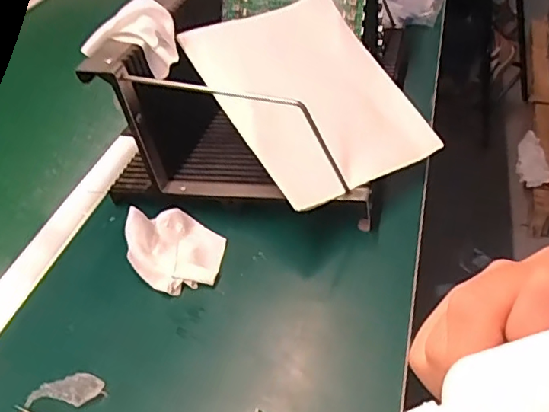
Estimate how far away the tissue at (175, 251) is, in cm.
51.6
